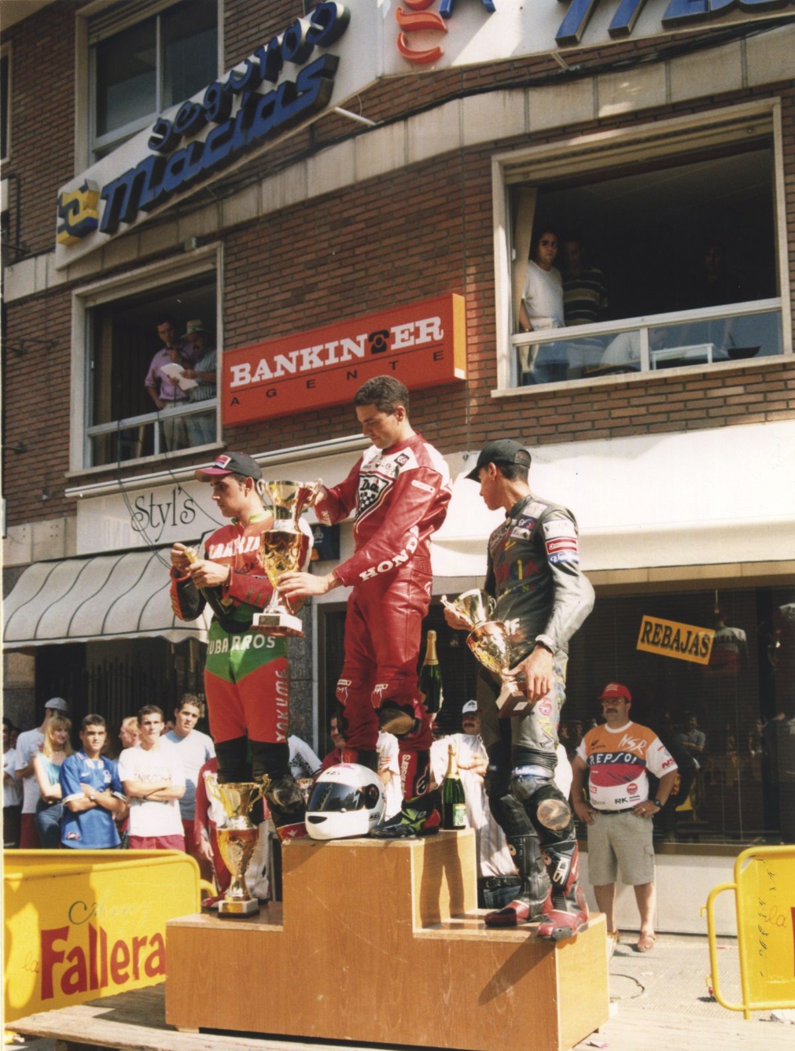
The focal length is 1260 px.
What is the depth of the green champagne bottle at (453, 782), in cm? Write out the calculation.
Edge pixels: (452, 744), (454, 830)
Physical size ≈ 39.9 cm
Size in pixels = sqrt((454 - 452)^2 + (830 - 744)^2) = 86 px
Depth = focal length * physical size / size in pixels = 1260 * 39.9 / 86 = 584.6 cm
